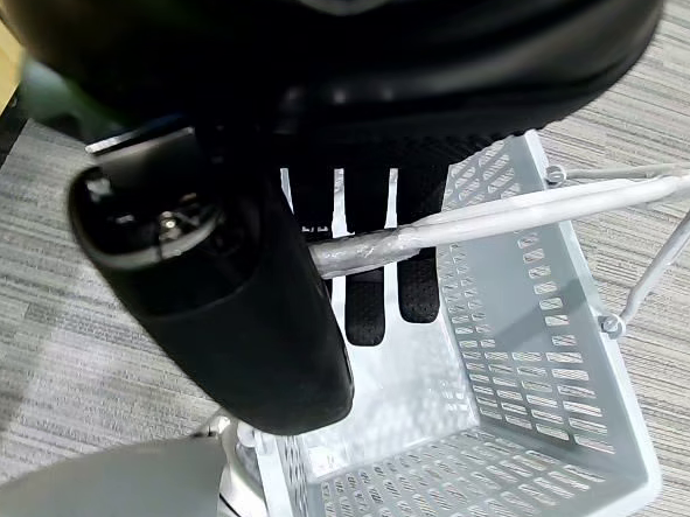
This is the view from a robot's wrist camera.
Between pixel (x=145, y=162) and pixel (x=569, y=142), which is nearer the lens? pixel (x=145, y=162)
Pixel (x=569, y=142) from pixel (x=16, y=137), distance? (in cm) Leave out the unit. 116.4
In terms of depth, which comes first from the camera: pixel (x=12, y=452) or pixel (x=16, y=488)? pixel (x=16, y=488)
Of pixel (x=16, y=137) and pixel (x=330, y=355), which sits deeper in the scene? pixel (x=16, y=137)
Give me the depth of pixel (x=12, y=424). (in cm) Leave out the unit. 55.6
